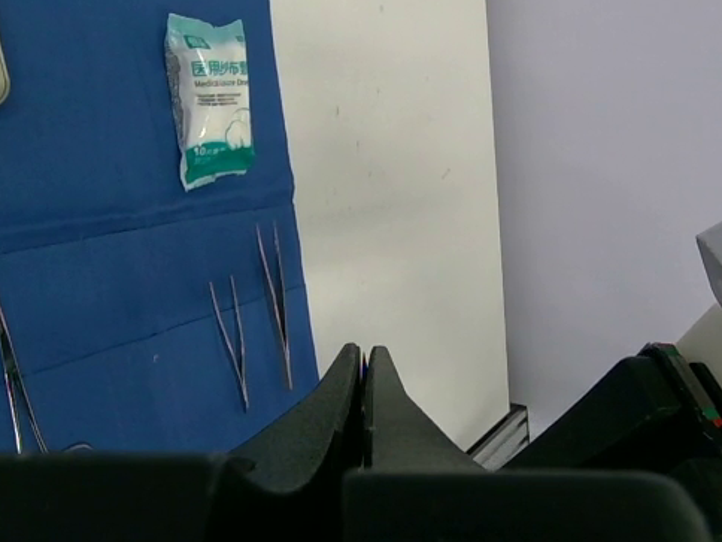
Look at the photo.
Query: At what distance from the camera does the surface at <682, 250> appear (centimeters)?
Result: 65.3 cm.
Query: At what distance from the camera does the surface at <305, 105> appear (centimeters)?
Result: 47.2 cm.
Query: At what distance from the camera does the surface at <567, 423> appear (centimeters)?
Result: 18.8 cm.
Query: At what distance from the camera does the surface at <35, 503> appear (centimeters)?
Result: 3.3 cm.
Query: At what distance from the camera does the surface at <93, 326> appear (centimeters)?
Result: 34.6 cm.
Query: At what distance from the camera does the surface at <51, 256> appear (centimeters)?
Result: 32.7 cm.
